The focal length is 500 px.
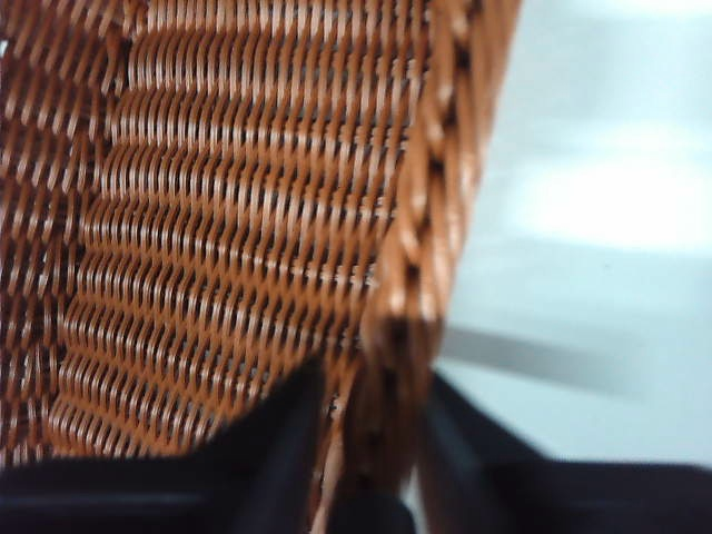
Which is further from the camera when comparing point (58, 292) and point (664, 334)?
point (58, 292)

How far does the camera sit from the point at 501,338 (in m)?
0.15

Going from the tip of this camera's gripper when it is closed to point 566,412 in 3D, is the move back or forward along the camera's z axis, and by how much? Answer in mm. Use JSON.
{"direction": "forward", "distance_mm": 20}

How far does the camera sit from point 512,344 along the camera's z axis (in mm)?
146

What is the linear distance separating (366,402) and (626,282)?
0.09m

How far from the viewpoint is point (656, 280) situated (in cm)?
13.6

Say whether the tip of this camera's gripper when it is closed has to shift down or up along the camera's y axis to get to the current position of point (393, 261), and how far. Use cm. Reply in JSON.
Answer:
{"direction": "up", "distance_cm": 3.0}

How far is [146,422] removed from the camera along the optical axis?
0.650ft

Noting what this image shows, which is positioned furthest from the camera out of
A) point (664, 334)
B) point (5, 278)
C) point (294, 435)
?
point (5, 278)

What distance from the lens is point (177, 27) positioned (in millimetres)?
205

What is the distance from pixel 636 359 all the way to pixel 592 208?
0.142ft

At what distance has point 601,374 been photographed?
0.461 ft

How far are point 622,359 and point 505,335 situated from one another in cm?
3.1

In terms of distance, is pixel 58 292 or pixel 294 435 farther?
pixel 58 292

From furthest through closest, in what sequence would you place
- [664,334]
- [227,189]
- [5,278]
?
[5,278], [227,189], [664,334]

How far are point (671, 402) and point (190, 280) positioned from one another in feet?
0.54

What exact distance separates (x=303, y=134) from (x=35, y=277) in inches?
5.42

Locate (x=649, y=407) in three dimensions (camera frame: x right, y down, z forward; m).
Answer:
(0.076, 0.038, 0.135)

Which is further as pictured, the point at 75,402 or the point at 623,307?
the point at 75,402

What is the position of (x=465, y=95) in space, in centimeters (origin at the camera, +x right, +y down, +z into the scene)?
(1.8, -3.1, 9.2)

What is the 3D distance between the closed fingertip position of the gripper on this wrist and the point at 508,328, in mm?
52

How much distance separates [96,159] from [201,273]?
79mm

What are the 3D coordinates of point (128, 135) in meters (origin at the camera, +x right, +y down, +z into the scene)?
(-0.100, -0.055, 0.213)

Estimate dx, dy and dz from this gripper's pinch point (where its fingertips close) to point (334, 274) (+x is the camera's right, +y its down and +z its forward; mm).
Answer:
(-11, -27, 46)

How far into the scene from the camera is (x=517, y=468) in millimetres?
61

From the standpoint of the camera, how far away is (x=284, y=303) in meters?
0.18

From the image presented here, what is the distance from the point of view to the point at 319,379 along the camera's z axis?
4.39 inches
